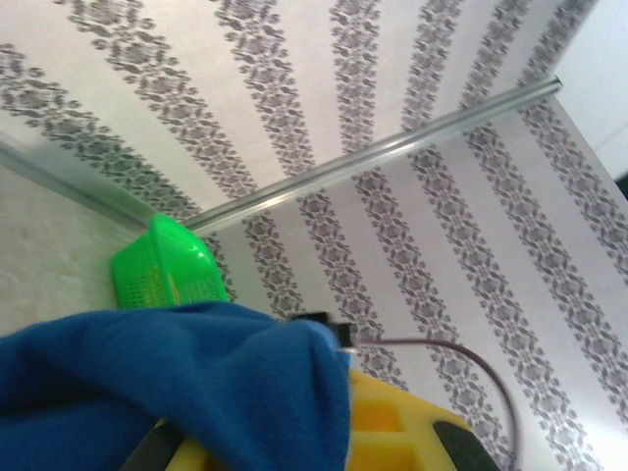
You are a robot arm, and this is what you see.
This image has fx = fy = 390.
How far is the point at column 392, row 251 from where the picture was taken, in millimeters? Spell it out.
Eight hundred twenty-four millimetres
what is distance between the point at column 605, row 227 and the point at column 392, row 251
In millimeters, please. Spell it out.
Four hundred thirty-two millimetres
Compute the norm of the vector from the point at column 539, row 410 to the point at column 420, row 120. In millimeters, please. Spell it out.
Six hundred twenty-one millimetres
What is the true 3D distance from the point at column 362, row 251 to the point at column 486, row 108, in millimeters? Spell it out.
Four hundred nineteen millimetres
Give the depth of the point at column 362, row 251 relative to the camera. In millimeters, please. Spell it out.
Eight hundred thirty-three millimetres
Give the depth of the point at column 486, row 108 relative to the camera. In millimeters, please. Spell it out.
Eight hundred forty-six millimetres
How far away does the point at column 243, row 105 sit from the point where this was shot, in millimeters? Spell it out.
Five hundred ninety millimetres
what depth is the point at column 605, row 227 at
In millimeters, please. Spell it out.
Seven hundred seventy-four millimetres
